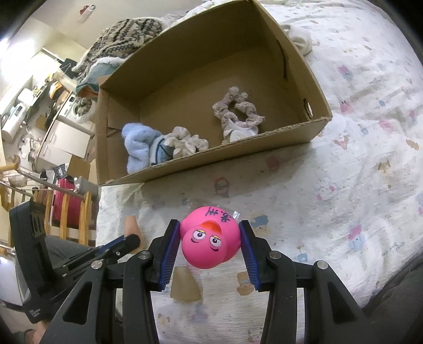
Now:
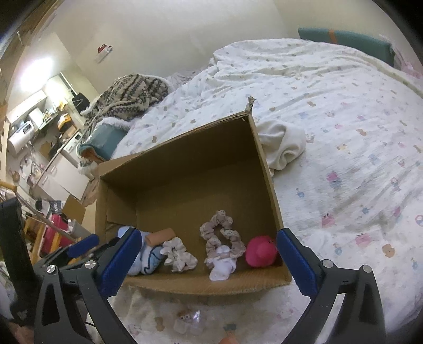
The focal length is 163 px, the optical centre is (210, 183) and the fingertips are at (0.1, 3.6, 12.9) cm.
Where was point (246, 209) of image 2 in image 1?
[260, 86]
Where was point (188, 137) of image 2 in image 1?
[191, 22]
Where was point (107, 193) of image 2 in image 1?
[108, 100]
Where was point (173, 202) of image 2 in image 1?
[179, 95]
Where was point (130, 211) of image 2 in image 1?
[133, 118]
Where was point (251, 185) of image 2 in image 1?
[262, 66]
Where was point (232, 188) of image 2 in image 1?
[243, 71]
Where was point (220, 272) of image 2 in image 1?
[241, 134]
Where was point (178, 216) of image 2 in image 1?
[186, 107]
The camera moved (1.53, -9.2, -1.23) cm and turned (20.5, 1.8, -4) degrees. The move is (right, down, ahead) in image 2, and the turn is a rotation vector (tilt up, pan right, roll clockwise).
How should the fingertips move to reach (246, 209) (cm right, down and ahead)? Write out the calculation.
Same point in image 1: (260, 86)
Lens distortion: too large to triangulate
Depth by eye ≈ 23.9 cm
Right of the camera ≈ 5.5 cm
Down from the camera ≈ 3.9 cm
From the fingertips = (right, down, depth) - fingertips = (5.5, 3.9, 23.9) - (0.1, 3.6, 12.9) = (5.4, 0.3, 11.0) cm
Between the fingers? no
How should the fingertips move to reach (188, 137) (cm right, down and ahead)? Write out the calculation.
Same point in image 1: (191, 22)
Lens distortion: too large to triangulate
Depth by eye ≈ 19.8 cm
Right of the camera ≈ -2.8 cm
Down from the camera ≈ -5.7 cm
From the fingertips = (right, down, depth) - fingertips = (-2.8, -5.7, 19.8) - (0.1, 3.6, 12.9) = (-2.9, -9.3, 6.9) cm
Between the fingers? no
